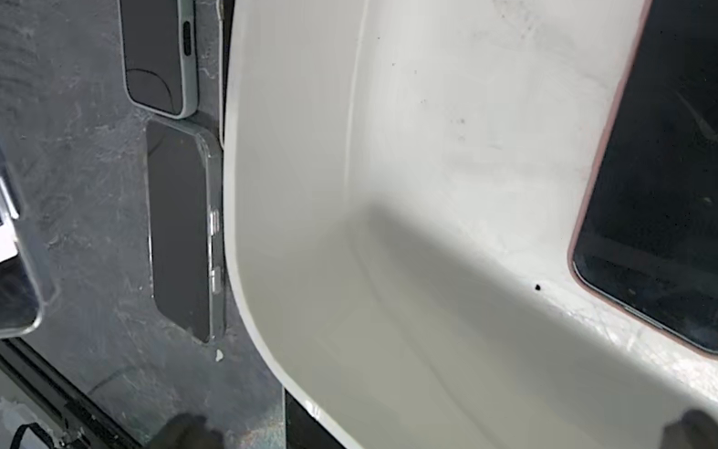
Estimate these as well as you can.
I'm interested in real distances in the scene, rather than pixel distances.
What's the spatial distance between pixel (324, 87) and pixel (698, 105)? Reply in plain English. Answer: A straight line from pixel (324, 87) to pixel (698, 105) would be 17.0 centimeters long.
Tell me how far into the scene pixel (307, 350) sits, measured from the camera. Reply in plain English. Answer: The image puts pixel (307, 350) at a depth of 31.7 centimeters.
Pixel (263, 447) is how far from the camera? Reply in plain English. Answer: In camera coordinates, pixel (263, 447) has a depth of 48.5 centimeters.
